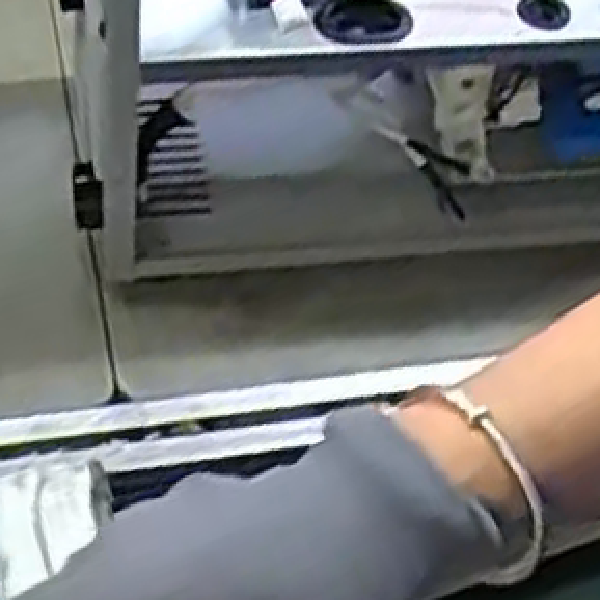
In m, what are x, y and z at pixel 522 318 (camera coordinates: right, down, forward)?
(0.123, 0.010, 0.776)

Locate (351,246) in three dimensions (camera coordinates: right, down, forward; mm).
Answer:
(29, -31, 790)

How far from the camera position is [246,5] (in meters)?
0.66

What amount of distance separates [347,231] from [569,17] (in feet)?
0.61

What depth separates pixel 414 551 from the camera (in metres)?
0.39

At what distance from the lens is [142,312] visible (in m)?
0.74

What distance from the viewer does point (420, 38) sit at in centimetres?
66.6

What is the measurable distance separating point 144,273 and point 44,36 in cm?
33.7

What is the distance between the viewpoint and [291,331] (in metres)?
0.76

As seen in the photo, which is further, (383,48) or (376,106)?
(376,106)

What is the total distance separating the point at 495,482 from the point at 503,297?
38.2 cm

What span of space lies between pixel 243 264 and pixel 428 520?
0.39m

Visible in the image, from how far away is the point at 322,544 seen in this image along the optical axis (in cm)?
39.5

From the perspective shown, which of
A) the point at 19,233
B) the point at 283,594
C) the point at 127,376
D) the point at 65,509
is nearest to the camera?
the point at 283,594

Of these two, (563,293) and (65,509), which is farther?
(563,293)

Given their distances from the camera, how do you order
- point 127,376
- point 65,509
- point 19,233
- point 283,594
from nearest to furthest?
point 283,594, point 65,509, point 127,376, point 19,233

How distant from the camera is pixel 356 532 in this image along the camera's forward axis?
0.40 meters

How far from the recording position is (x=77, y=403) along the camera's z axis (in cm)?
71.9

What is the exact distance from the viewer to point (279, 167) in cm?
80.5

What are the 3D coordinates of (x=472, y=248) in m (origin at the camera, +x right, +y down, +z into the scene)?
(0.098, -0.030, 0.794)

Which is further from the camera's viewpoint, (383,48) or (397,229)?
(397,229)

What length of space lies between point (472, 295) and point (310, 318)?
3.71 inches

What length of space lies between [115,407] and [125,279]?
0.07 m
